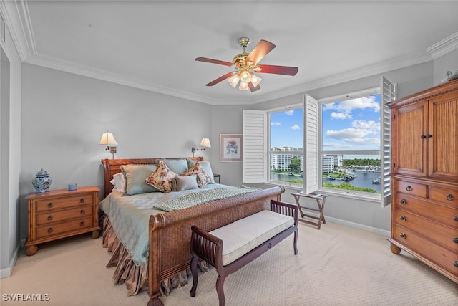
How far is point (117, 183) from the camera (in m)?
3.016
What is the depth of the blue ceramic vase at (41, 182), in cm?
255.7
